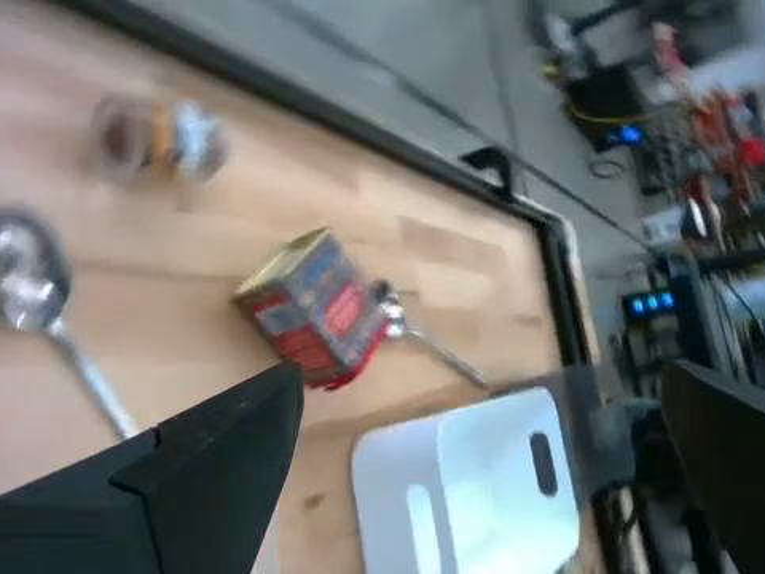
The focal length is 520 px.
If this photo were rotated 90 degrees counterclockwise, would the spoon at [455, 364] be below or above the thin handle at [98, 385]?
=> above
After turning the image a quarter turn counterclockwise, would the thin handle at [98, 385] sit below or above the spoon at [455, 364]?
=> below
